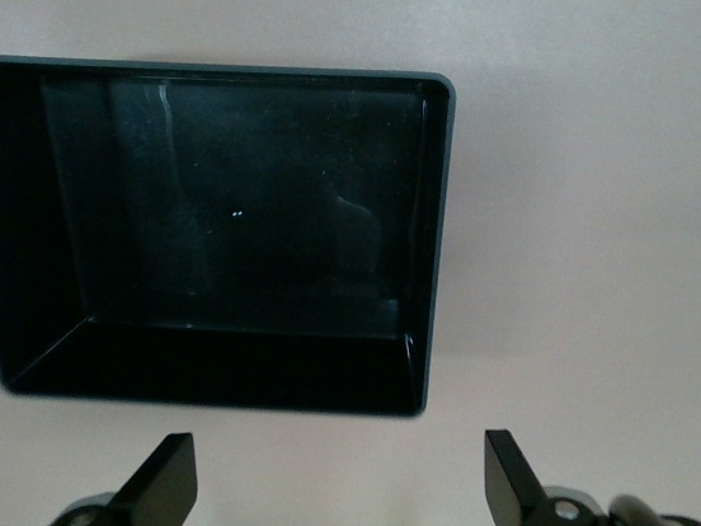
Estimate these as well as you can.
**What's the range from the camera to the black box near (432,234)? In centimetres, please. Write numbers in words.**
Thirty-three centimetres

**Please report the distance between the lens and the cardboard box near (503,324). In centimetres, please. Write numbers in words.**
Cardboard box not visible

